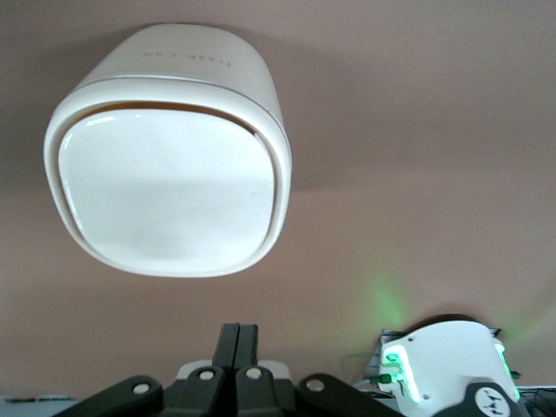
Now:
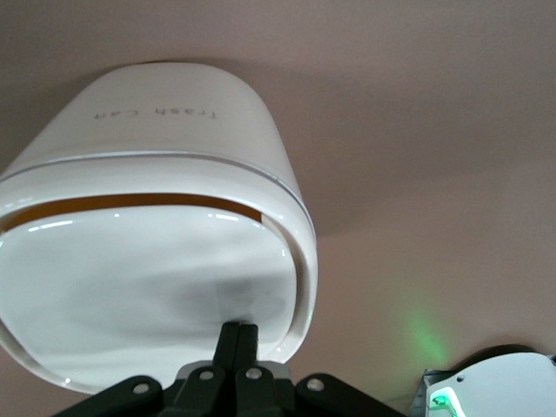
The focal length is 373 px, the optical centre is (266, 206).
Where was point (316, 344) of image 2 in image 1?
[289, 292]
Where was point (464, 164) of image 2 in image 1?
[427, 141]
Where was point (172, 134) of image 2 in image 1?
[200, 70]
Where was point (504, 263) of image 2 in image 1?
[456, 236]
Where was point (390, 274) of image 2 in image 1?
[358, 234]
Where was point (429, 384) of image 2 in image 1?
[384, 343]
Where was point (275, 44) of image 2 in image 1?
[281, 21]
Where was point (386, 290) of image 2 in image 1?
[354, 248]
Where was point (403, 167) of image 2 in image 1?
[376, 137]
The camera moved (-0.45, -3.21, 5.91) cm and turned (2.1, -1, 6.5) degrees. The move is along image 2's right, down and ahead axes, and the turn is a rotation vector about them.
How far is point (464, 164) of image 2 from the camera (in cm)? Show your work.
In image 1: (427, 141)
Lens distortion: small
With the camera's turn undone = (427, 141) rotated by (-2.1, 1, -6.5) degrees = (426, 136)
Parallax in x = 426 - 464 = -38 px
Pixels from centre = 426 - 266 = 160 px
Depth = (focal length · move right - pixels from centre · move ahead) / parallax = (373 · (-0.45) - 160 · 5.91) / (-38) = (-167.85 - 945.6) / (-38) = -1113.45 / (-38) = 29.3 cm
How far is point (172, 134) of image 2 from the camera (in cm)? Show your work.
In image 1: (200, 70)
Lens distortion: small
With the camera's turn undone = (200, 70) rotated by (-2.1, 1, -6.5) degrees = (193, 93)
Parallax in y = 93 - 134 = -41 px
Pixels from centre = 93 - 206 = -113 px
Depth = (focal length · move down - pixels from centre · move ahead) / parallax = (373 · (-3.21) - (-113) · 5.91) / (-41) = (-1197.33 - (-667.83)) / (-41) = -529.5 / (-41) = 12.9 cm
